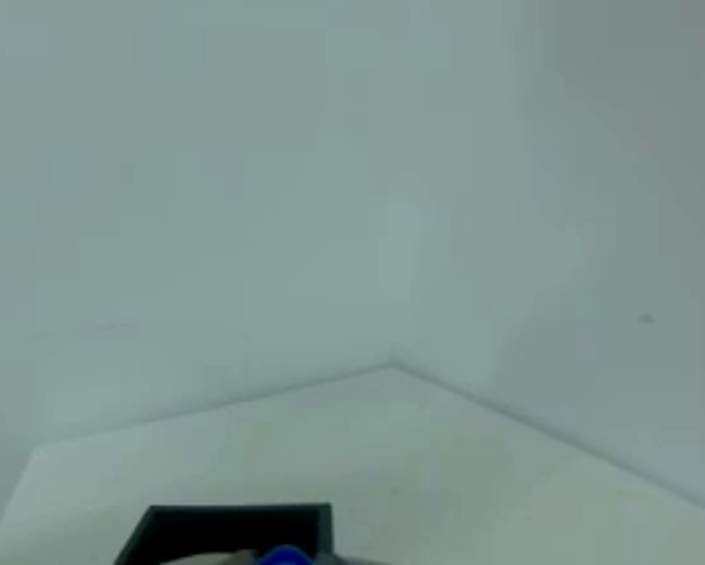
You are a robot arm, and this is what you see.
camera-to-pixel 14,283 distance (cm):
41.0
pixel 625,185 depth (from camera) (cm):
35.7
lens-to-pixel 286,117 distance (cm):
59.2
